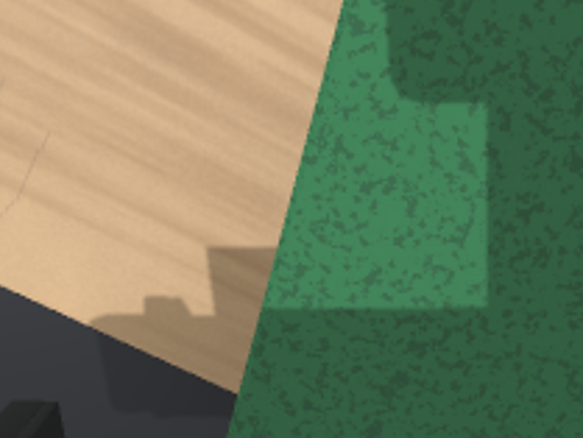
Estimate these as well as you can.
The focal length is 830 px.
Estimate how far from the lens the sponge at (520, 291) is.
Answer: 11 centimeters
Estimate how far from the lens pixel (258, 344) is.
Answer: 12 centimeters
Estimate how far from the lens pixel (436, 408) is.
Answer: 12 centimeters
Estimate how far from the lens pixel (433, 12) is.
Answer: 10 centimeters
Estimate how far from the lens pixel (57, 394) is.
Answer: 17 centimeters
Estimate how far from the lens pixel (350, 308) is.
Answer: 11 centimeters
